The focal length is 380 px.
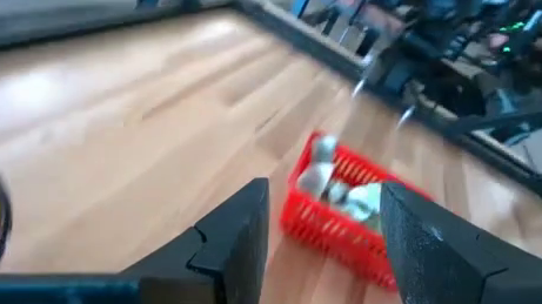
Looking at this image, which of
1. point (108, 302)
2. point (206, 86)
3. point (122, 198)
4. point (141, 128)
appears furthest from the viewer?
point (206, 86)

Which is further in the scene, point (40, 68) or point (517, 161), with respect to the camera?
point (517, 161)

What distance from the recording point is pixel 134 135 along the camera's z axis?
1.230 ft

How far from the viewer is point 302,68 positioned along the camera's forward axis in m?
0.693

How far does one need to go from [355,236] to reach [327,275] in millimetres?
45

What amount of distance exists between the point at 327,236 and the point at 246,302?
10.29 inches

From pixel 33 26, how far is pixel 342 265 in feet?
1.362

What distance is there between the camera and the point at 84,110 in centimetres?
37.2

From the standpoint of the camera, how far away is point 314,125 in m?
0.543

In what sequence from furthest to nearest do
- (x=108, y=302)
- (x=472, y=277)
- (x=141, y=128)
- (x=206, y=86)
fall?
(x=206, y=86) → (x=141, y=128) → (x=472, y=277) → (x=108, y=302)

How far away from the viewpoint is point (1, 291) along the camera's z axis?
0.038 m

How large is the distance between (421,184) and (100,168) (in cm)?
41.5

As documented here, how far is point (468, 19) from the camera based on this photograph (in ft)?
1.762

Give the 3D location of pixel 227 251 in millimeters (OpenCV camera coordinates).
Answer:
(-7, 17, 68)

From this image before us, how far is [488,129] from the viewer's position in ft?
2.565

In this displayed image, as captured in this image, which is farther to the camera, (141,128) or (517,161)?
(517,161)

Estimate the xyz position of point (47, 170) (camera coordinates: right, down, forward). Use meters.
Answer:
(-0.172, 0.014, 0.305)

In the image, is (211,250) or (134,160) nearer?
(211,250)

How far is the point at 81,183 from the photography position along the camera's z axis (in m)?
0.308

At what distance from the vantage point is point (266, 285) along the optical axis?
11.96 inches

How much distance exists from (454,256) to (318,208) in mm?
255

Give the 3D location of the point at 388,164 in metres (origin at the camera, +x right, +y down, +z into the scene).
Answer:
(0.169, 0.018, 0.538)

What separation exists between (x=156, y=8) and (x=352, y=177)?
1.365 ft
